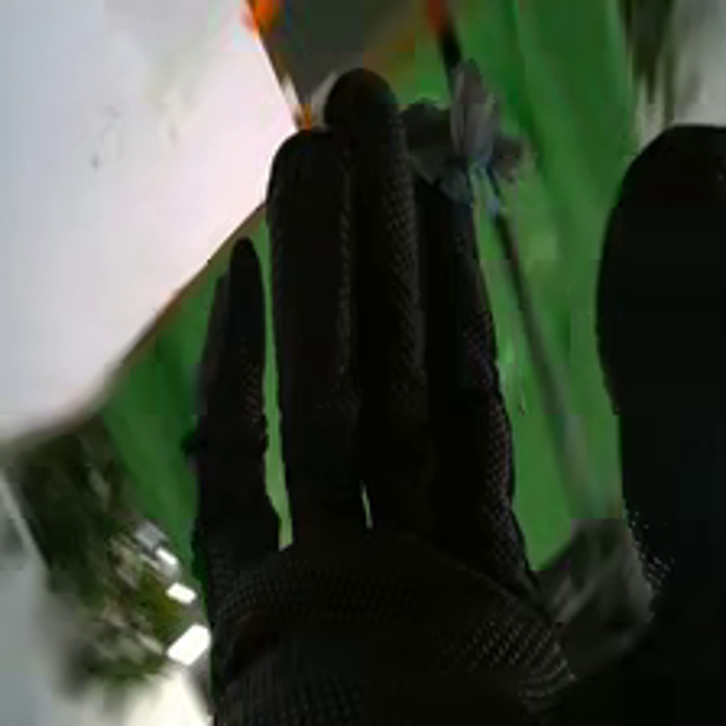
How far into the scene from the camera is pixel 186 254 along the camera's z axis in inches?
13.00

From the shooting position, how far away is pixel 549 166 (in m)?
1.28

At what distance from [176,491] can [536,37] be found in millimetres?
1555

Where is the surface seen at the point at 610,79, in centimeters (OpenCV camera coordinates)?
(81.5, -52.7, 121.0)

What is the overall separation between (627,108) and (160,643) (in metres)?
3.20

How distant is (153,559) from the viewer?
2.61 metres

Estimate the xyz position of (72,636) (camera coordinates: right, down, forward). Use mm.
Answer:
(-2021, 1072, 2497)

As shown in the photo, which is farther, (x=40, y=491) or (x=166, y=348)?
(x=40, y=491)

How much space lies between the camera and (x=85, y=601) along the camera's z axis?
2510mm

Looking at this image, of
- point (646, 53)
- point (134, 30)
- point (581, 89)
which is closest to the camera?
point (134, 30)

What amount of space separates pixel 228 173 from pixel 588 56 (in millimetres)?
1346

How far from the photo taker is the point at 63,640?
242.9 centimetres

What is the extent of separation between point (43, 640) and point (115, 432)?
1792 millimetres

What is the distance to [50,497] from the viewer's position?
243.4 centimetres

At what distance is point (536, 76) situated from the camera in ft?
4.09

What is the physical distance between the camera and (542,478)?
136.8cm

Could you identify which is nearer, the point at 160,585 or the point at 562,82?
the point at 562,82
